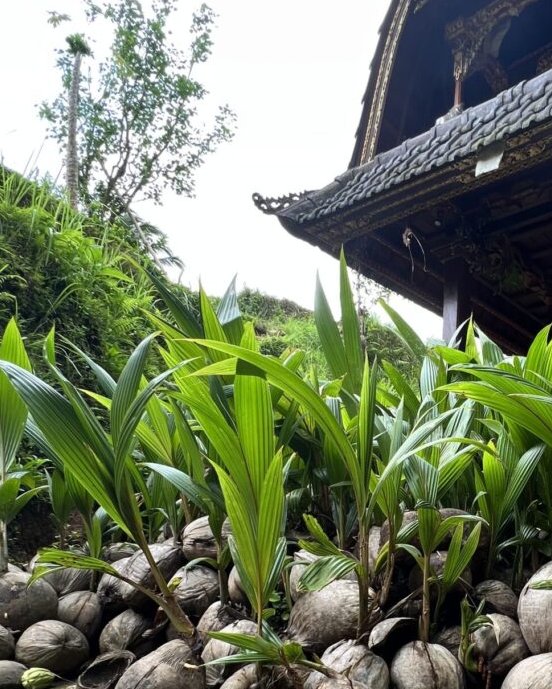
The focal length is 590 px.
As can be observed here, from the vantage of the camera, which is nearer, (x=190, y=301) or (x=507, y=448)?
(x=507, y=448)

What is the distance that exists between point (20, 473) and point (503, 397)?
4.53 ft

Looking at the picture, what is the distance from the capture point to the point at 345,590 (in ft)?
3.80

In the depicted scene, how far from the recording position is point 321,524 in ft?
4.83

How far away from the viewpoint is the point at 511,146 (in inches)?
112

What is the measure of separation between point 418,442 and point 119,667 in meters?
0.89

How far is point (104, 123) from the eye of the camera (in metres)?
9.79

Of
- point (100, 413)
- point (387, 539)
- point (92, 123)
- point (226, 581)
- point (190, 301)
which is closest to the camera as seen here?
point (387, 539)

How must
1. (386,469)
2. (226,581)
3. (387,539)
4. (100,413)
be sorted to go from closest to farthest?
(386,469) → (387,539) → (226,581) → (100,413)

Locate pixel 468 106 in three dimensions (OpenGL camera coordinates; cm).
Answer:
(161, 199, -468)

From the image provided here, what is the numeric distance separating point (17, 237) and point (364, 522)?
10.3 feet

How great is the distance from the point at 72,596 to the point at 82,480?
0.70m

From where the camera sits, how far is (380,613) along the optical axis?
1120mm

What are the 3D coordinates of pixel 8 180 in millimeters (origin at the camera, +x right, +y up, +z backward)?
(-1669, 1035, -3736)

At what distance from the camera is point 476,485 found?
4.10 ft

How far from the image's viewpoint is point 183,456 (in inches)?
64.6

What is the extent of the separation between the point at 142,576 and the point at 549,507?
932mm

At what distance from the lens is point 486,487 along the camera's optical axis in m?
1.21

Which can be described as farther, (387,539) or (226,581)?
(226,581)

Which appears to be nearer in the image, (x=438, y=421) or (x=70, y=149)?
(x=438, y=421)

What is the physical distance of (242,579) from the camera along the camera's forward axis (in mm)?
1081

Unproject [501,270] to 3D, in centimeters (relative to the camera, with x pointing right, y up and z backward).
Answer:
(172, 57, -440)

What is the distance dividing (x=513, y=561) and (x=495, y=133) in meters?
2.22
